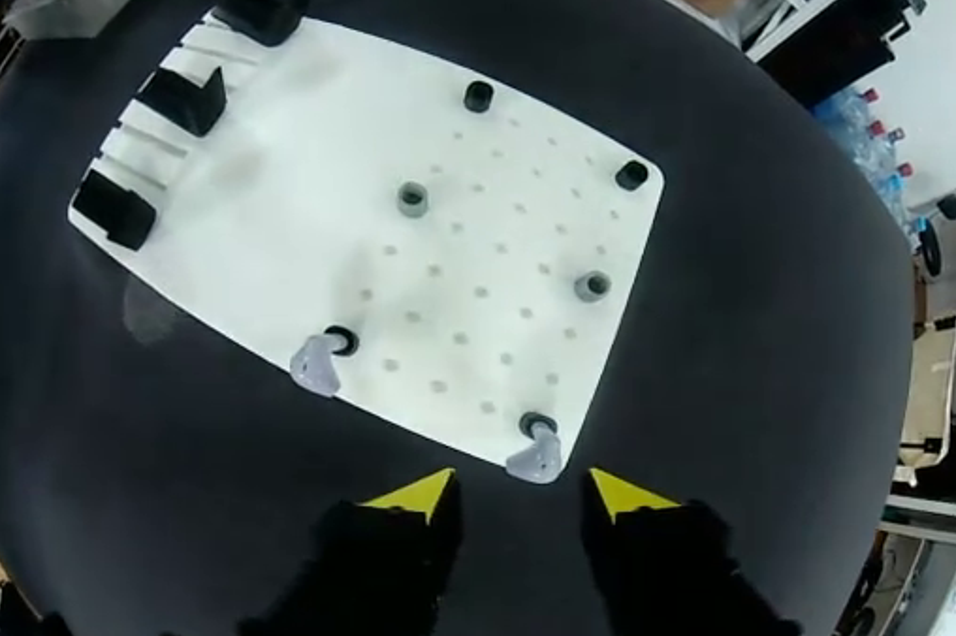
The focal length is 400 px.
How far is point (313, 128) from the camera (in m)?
0.138
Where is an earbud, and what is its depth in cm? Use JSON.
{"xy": [533, 454], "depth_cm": 12.3}
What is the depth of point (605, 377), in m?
0.172
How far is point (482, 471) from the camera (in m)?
0.153
